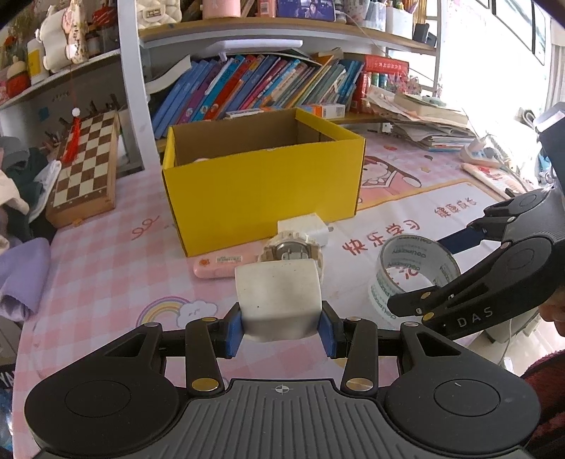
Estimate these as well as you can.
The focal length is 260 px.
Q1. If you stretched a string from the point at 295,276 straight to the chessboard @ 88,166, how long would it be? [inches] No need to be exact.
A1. 19 inches

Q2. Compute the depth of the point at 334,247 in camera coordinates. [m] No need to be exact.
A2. 0.32 meters

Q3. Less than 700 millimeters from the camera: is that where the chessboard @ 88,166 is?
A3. Yes

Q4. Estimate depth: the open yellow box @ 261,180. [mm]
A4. 281 millimeters

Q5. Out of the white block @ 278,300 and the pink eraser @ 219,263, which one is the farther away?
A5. The pink eraser

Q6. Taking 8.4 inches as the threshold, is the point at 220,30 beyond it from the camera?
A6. Yes

